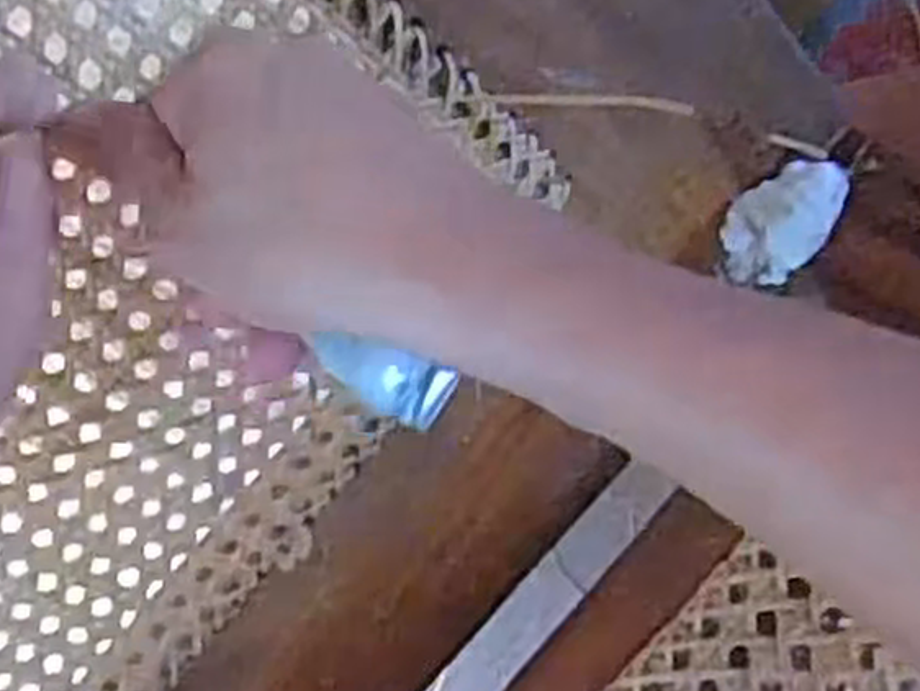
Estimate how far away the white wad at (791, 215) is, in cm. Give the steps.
Endpoints: (723, 275), (844, 166)
Actual size ≈ 6.1 cm
Apparent size = √((844 - 723)² + (275 - 166)²) = 163 px
Focal length ≈ 1250 px
Distance from the camera = focal length × actual size / apparent size = 1250 × 6.1 / 163 = 46.8 cm
